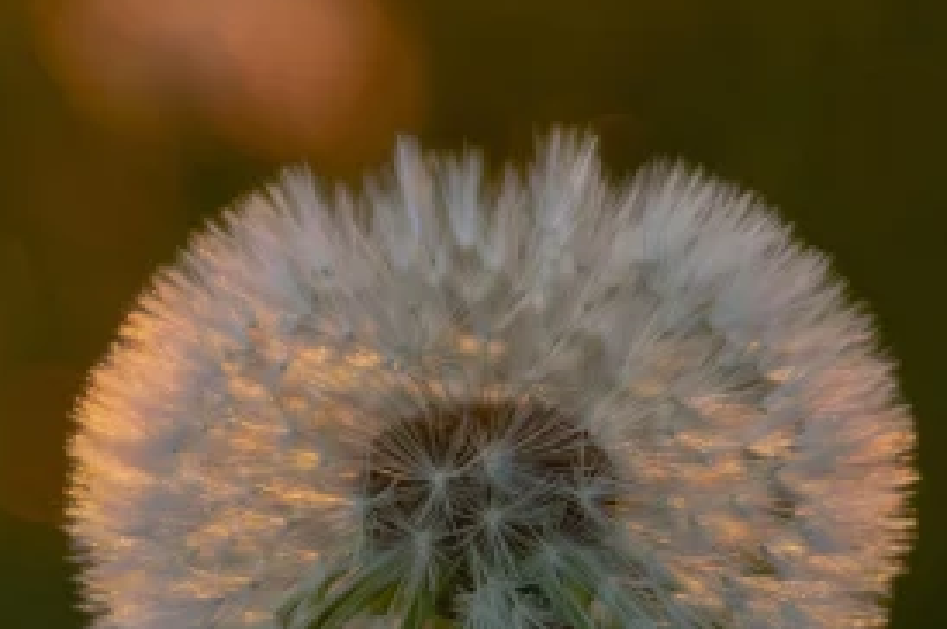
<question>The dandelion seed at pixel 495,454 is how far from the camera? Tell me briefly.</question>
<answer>About 0.242 meters.</answer>
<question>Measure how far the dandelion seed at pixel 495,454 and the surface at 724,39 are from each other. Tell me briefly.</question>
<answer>Around 0.299 meters, point to point.</answer>
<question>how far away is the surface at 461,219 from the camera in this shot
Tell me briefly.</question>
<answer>0.243 meters.</answer>
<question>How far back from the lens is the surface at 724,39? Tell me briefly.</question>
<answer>About 0.533 meters.</answer>
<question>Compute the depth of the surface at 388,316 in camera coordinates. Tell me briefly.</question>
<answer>Its depth is about 0.244 meters.</answer>
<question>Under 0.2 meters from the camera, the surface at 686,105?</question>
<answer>no</answer>
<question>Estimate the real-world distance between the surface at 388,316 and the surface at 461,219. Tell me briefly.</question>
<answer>They're about 0.007 meters apart.</answer>
